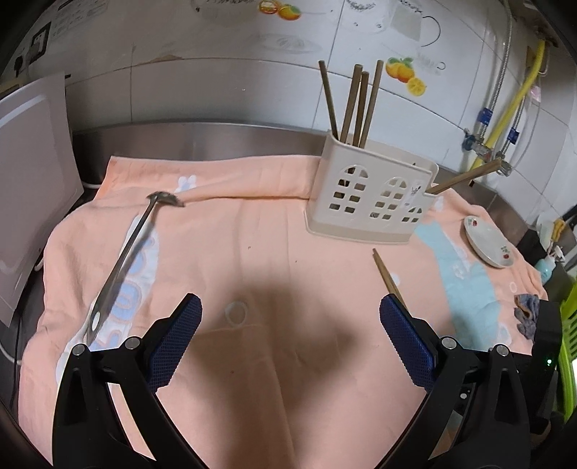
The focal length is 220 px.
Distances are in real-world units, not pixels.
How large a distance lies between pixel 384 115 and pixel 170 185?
0.40m

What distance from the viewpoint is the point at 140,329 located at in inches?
6.63

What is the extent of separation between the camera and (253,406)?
0.15 meters

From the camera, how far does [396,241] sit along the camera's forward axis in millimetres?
349

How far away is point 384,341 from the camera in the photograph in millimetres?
216

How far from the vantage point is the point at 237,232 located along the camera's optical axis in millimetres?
296

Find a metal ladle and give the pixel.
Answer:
(126, 256)

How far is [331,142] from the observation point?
0.25 m

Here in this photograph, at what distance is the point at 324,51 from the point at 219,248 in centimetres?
33.6

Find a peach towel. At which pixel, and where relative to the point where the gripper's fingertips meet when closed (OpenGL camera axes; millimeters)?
(252, 253), offset (-48, 10, -146)

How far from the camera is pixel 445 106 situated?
32.3cm

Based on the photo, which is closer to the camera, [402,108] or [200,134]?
[200,134]

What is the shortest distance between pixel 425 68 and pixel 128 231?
1.820 ft

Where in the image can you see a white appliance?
(32, 188)

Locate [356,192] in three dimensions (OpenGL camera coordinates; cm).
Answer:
(8.5, 5.4, -27.8)

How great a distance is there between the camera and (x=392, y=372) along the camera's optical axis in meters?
0.19

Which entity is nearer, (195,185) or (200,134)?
(200,134)

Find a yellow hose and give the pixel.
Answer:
(512, 110)

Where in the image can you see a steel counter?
(187, 139)

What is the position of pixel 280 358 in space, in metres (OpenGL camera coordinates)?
(-0.010, -0.118, -0.187)

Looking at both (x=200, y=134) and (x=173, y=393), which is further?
(x=200, y=134)

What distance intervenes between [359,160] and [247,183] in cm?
17.6
